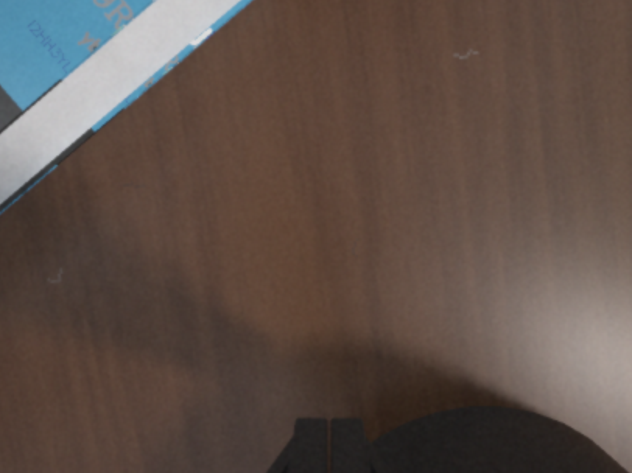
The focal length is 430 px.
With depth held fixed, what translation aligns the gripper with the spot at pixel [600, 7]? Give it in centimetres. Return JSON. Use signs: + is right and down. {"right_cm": 7.1, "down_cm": -10.6}
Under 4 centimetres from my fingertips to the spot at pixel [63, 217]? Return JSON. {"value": false}
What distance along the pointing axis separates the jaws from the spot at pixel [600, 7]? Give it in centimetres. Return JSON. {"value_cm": 2.4}
